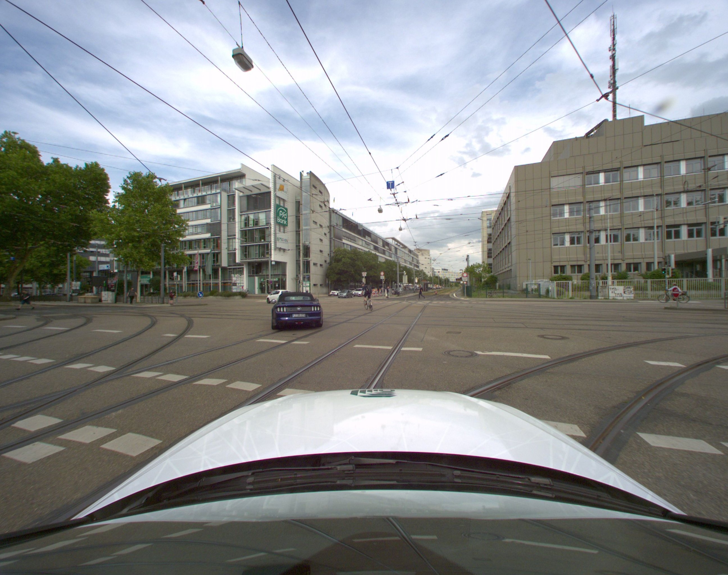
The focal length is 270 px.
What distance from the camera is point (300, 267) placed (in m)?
55.3

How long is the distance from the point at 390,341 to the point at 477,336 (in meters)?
2.77

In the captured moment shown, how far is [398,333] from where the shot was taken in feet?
30.0

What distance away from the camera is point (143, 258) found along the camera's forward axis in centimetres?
2938

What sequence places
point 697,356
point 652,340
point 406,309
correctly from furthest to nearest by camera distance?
point 406,309
point 652,340
point 697,356

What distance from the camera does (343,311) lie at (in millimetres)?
18145

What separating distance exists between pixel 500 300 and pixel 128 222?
39928mm

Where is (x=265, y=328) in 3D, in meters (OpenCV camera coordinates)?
(-4.02, 1.63, 10.55)

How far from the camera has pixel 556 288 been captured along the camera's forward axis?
29928 mm

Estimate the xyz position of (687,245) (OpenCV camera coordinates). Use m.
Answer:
(45.59, -5.70, 39.03)

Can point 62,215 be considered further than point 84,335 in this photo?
Yes

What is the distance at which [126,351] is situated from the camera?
6.96m

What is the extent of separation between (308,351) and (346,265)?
51081 mm

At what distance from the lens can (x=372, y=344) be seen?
290 inches

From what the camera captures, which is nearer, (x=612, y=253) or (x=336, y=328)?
(x=336, y=328)

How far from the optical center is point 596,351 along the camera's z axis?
6283mm

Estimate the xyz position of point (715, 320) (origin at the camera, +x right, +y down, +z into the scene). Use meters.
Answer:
(14.38, 1.42, 11.30)

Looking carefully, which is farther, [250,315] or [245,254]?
[245,254]

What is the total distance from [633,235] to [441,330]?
163ft

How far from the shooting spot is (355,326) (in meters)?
10.9

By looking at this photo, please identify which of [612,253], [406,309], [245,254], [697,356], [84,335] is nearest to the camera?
[697,356]

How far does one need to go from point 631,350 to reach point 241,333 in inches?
430

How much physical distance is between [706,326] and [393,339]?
1140cm
